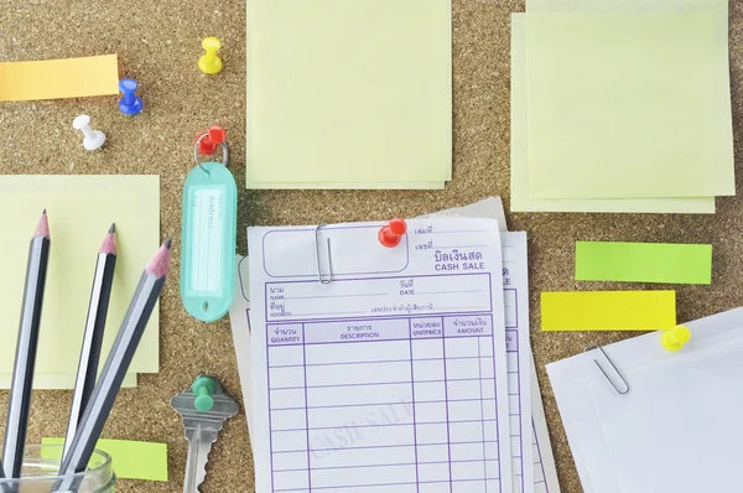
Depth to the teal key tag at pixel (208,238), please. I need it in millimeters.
371 mm

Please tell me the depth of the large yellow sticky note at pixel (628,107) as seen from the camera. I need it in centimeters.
37.8 cm

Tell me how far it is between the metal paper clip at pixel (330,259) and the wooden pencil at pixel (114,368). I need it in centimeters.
8.6 cm

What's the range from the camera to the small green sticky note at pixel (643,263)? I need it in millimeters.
383 mm

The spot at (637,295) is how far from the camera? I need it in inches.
15.1 in

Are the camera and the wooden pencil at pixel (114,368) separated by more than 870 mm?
nope

